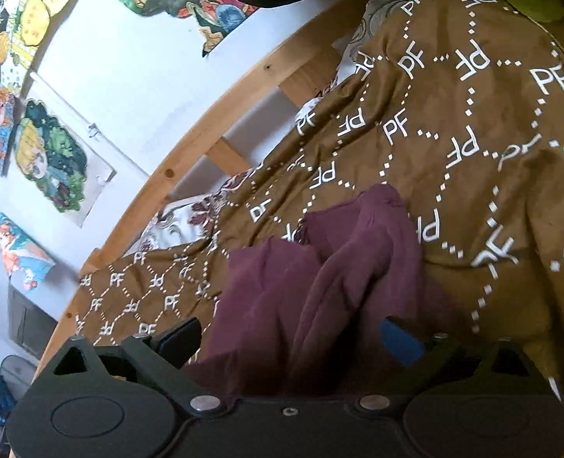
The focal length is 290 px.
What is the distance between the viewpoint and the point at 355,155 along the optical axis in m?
0.286

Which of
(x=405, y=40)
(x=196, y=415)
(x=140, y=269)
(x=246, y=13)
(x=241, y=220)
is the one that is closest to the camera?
(x=196, y=415)

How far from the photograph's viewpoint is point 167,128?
57.1cm

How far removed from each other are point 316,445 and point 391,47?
0.306 m

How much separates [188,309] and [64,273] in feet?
2.540

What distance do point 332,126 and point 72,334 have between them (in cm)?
76.9

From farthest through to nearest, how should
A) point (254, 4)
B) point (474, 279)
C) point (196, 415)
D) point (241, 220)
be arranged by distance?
point (241, 220) > point (254, 4) > point (474, 279) > point (196, 415)

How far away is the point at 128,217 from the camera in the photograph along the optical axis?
62.8cm

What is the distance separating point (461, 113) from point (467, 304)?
14.5 cm

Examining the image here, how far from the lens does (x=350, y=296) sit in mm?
142

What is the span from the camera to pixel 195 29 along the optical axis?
1.478 ft

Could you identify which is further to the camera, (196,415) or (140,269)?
(140,269)

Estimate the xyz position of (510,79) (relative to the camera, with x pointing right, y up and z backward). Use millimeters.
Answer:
(156, 109, -133)

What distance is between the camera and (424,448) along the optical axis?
0.038 m

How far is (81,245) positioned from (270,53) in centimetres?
77.7

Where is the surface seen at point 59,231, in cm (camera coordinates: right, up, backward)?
(-71.4, 0.7, -72.9)

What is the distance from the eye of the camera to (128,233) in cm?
65.0

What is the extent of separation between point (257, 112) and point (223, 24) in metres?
0.201

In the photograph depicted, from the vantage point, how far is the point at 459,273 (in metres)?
0.158

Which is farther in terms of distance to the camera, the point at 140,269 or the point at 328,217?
the point at 140,269

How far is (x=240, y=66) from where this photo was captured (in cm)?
49.6

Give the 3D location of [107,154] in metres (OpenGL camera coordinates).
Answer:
(-0.427, 0.190, -0.599)

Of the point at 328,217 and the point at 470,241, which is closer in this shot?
the point at 470,241
